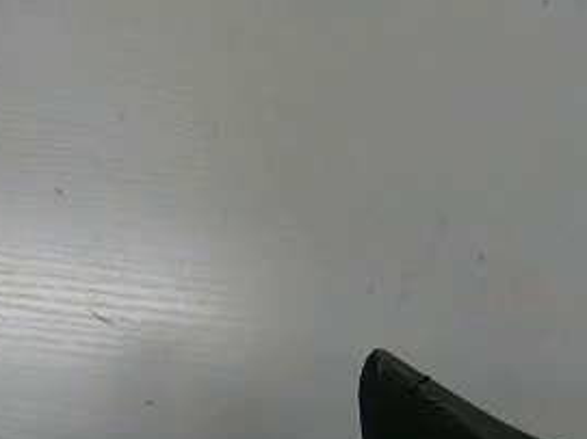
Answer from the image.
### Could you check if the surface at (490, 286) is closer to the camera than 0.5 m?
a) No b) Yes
b

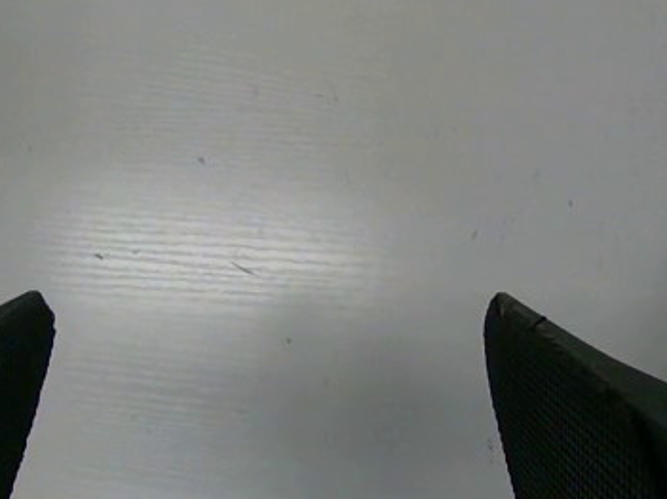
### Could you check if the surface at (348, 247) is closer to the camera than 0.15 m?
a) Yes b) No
b

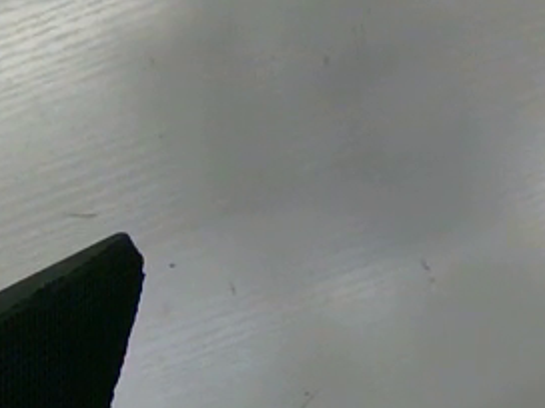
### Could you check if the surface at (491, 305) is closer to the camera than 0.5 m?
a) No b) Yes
b

